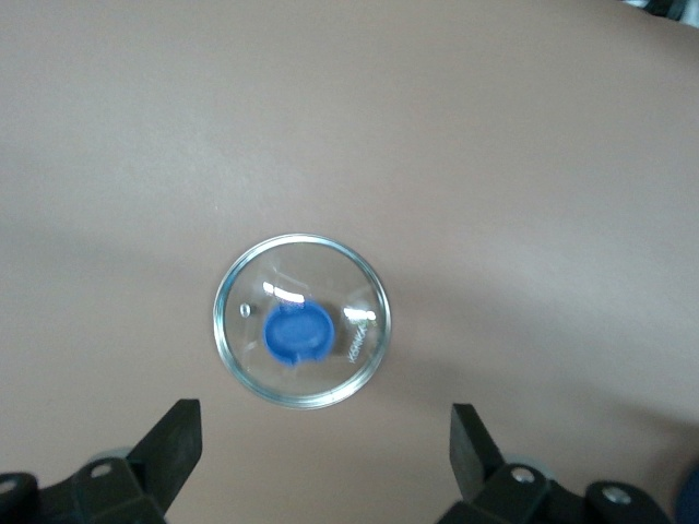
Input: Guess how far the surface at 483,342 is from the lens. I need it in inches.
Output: about 16.9 inches
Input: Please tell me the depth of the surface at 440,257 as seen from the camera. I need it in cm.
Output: about 42.0 centimeters
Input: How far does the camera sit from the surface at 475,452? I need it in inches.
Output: about 4.6 inches
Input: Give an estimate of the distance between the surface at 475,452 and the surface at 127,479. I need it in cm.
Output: about 9.0 centimeters
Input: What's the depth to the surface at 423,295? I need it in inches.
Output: about 16.6 inches
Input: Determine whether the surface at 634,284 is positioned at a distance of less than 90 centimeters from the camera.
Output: yep
